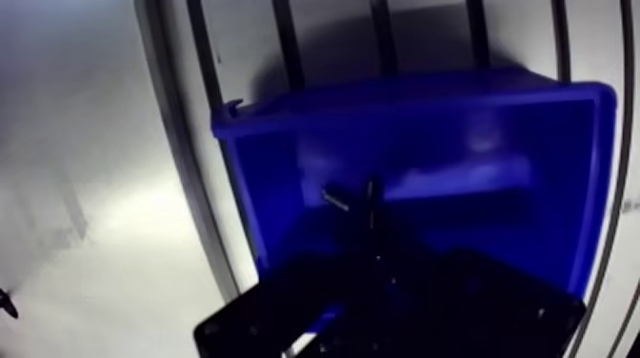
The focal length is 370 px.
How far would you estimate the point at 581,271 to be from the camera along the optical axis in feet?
0.411

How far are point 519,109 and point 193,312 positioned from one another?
0.267 metres

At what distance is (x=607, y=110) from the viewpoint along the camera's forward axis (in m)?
0.097

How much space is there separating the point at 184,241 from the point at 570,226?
22.8 centimetres

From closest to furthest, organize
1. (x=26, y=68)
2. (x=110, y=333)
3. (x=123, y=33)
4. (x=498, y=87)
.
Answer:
1. (x=498, y=87)
2. (x=123, y=33)
3. (x=26, y=68)
4. (x=110, y=333)

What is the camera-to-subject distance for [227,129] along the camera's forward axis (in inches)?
5.10

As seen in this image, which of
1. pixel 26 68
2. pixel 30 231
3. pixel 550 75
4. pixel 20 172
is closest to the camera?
pixel 550 75

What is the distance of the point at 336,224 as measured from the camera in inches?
8.32

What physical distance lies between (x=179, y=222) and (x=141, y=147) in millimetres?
56

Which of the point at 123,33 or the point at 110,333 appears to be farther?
the point at 110,333

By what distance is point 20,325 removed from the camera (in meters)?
0.384

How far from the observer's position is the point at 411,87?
0.141 meters

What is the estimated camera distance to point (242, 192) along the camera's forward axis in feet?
0.587

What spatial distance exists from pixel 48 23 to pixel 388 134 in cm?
24.0

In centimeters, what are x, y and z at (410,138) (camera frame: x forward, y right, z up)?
(18.8, 5.6, 2.4)

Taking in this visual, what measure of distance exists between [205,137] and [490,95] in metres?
0.165

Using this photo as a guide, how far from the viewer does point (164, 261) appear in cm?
25.0

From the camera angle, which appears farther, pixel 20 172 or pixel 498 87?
pixel 20 172

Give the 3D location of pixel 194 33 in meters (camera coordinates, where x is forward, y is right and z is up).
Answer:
(0.193, -0.065, 0.086)

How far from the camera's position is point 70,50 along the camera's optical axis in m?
0.196

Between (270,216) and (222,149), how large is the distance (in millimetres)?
56

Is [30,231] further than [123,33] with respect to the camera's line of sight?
Yes

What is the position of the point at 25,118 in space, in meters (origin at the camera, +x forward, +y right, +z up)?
(0.227, -0.226, 0.052)
